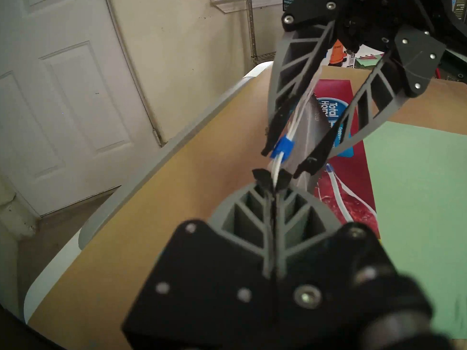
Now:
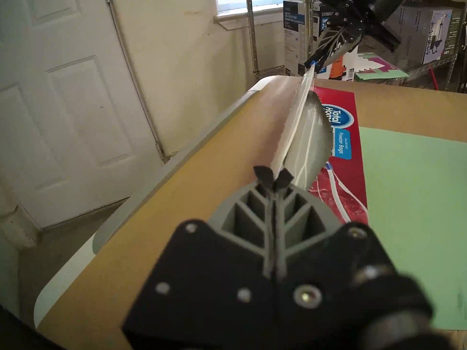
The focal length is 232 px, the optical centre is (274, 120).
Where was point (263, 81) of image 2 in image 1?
[259, 67]
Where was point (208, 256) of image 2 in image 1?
on the gripper
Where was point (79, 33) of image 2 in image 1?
[73, 19]
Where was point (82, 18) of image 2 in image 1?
[75, 3]
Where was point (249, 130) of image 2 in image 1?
[242, 120]
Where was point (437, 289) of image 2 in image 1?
[434, 295]
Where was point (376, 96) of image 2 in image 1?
hidden
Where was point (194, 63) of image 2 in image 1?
[190, 48]
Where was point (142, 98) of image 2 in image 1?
[137, 83]
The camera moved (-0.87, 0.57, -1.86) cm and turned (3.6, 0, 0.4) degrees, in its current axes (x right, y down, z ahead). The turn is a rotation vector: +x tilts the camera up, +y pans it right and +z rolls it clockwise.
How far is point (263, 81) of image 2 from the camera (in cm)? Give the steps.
In image 1: (259, 67)
Lens distortion: small
Without the rotation = (259, 67) rotated by (-3.6, 0, -0.4) degrees = (259, 82)
Shift in x = 259 − 263 = -4 px, too small to triangulate
Depth by eye ≈ 58.5 cm
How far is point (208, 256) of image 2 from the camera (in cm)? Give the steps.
In image 1: it moves with the camera, so can't triangulate
Depth by eye ≈ 6.5 cm
